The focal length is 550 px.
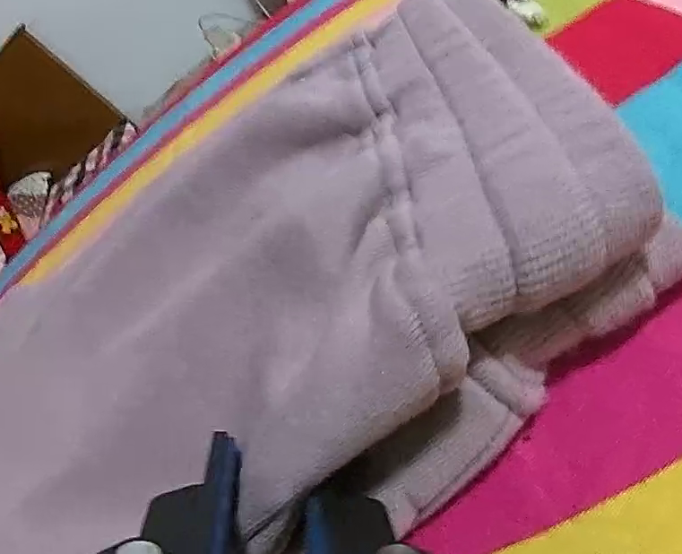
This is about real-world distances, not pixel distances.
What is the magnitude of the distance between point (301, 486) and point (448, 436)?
0.115 feet

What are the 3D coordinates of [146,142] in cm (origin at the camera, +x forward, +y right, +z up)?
(51.3, -18.8, 13.5)

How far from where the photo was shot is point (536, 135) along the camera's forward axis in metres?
0.123

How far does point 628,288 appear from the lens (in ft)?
0.394

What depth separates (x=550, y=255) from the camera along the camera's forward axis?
0.107m

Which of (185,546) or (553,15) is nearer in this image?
(185,546)

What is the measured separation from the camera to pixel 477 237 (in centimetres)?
11.6

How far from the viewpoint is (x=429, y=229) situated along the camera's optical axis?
0.413ft

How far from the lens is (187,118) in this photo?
18.48 inches

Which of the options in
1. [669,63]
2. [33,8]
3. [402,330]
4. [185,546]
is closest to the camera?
[185,546]

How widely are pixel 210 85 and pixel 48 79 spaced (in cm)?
129.6

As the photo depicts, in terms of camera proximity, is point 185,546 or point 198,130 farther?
point 198,130

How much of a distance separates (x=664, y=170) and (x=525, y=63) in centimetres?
5.4

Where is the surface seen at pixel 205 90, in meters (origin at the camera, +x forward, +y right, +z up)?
(0.502, -0.125, 0.182)

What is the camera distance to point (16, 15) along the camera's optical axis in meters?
1.338

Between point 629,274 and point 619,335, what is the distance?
15 millimetres

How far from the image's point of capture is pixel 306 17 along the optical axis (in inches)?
18.12

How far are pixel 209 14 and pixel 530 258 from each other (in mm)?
1654

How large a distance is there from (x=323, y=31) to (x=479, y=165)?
0.320 metres

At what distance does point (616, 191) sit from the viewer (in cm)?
10.7

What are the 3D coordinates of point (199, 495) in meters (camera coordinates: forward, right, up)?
(0.095, -0.026, -0.041)

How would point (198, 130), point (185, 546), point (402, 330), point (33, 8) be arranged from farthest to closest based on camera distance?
point (33, 8) → point (198, 130) → point (402, 330) → point (185, 546)

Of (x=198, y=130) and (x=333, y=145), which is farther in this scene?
(x=198, y=130)
